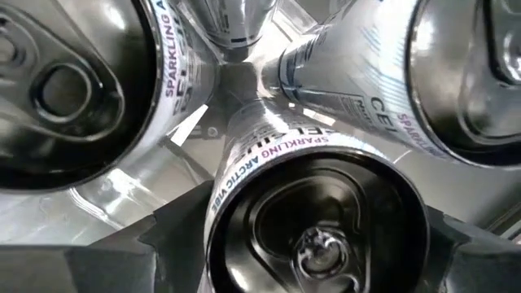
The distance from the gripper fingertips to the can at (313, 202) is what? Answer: Approximately 0.047 metres
